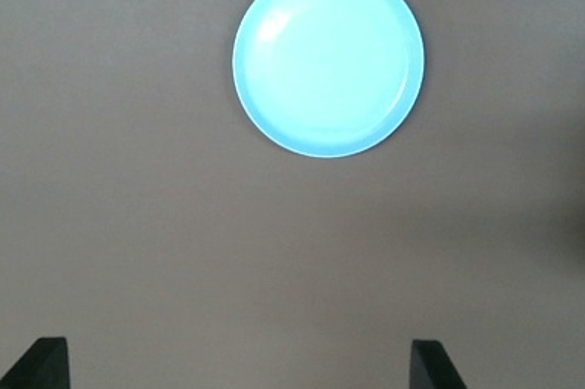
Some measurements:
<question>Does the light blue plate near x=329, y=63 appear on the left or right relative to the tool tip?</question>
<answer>right</answer>
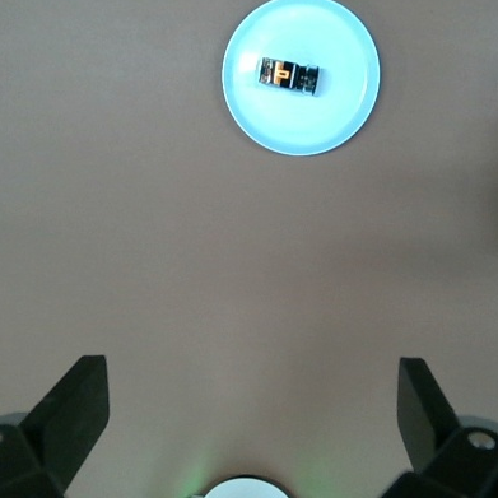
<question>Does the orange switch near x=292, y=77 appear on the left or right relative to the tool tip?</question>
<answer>right</answer>
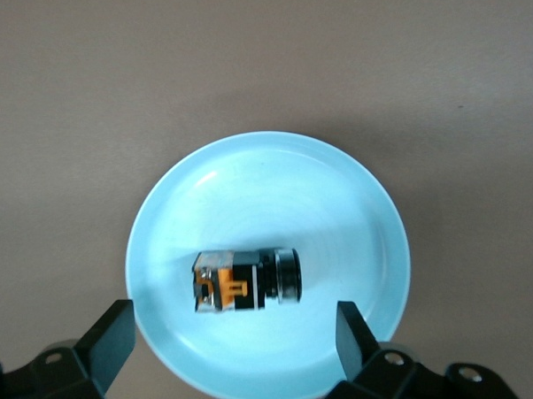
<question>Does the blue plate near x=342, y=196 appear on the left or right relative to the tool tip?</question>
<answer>right</answer>
